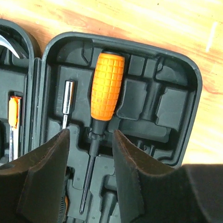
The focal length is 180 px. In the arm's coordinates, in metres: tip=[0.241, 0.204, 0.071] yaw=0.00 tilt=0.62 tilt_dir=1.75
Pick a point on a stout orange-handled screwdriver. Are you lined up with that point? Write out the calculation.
Stout orange-handled screwdriver: at (107, 85)
Where the gripper would land if lowered straight down: (96, 121)
Error right in the image ≈ 0.011 m
Error up in the image ≈ 0.037 m
Image right, in the arm's axes = (cos(yaw), sin(yaw)) = (cos(0.00), sin(0.00)) = (1.000, 0.000)
Image up, in the arm's axes = (-sin(yaw), cos(yaw)) = (0.000, 1.000)
Move = error right · image right + error up · image up = 0.011 · (1.000, 0.000) + 0.037 · (0.000, 1.000) = (0.011, 0.037) m
New position = tip + move = (0.241, 0.204) + (0.011, 0.037) = (0.252, 0.241) m
Length of the move = √(0.011² + 0.037²) = 0.039 m
Lined up (within 0.02 m)? 0.039 ≥ 0.02, so no
